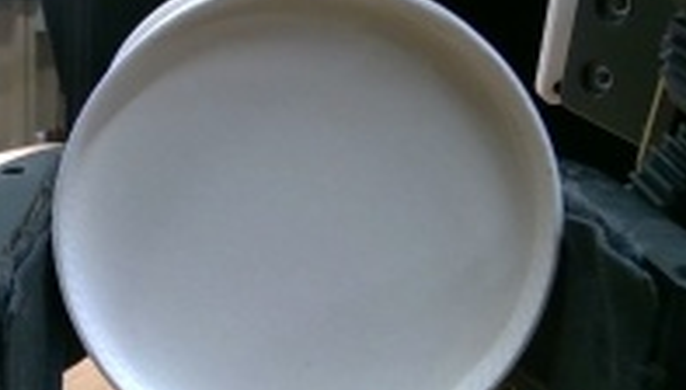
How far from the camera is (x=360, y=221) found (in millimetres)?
92

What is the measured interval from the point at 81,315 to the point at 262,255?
0.073 feet

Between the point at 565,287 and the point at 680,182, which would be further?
the point at 680,182

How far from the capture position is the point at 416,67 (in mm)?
91

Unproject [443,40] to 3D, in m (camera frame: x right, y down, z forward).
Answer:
(0.011, -0.018, 0.090)

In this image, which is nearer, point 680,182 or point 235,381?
point 235,381

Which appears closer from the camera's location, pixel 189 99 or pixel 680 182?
pixel 189 99

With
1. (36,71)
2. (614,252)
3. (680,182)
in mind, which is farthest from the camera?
(36,71)

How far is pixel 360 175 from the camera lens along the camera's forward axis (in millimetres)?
91

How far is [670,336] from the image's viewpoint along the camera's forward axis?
3.04 inches

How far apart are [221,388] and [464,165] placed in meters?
0.04

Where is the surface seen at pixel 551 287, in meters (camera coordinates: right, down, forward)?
(0.025, 0.011, 0.098)

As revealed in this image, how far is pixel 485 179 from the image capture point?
0.09m

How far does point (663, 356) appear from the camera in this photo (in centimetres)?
7.8

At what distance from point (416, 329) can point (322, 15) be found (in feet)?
0.13

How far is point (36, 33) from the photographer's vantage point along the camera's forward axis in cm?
181.3

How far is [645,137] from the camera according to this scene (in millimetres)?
169

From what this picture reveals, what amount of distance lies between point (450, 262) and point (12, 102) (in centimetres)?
193.2

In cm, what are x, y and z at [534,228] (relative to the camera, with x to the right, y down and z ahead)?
(2.2, 0.4, 9.4)

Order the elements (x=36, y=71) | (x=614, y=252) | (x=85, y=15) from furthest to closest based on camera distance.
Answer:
(x=36, y=71)
(x=85, y=15)
(x=614, y=252)

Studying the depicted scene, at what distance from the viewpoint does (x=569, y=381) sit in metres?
0.09
